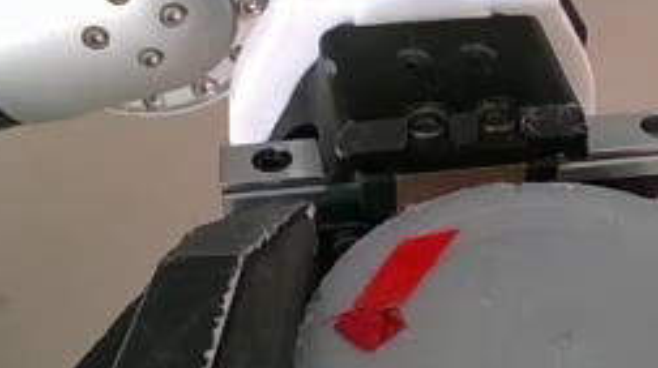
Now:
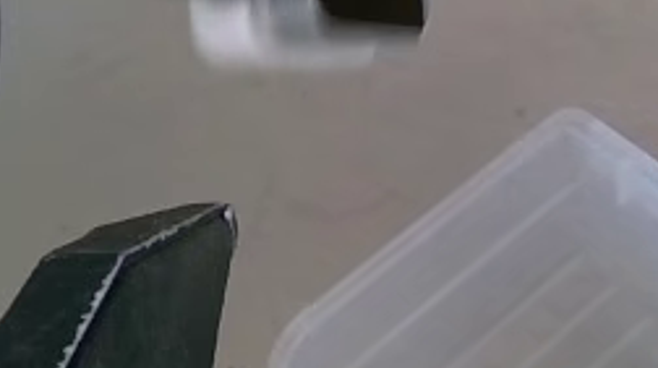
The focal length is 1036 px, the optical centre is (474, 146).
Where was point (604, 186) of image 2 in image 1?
out of view
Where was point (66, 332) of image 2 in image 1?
on the gripper
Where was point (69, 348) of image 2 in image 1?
on the gripper
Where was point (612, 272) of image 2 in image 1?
out of view
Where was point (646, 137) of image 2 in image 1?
out of view
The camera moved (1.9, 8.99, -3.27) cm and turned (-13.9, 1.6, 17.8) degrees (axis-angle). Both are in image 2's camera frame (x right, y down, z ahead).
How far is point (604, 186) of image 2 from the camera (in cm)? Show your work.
In image 1: out of view, so can't triangulate
Depth by eye ≈ 29.0 cm
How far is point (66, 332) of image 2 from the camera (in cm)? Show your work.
In image 1: it moves with the camera, so can't triangulate
Depth by eye ≈ 6.9 cm
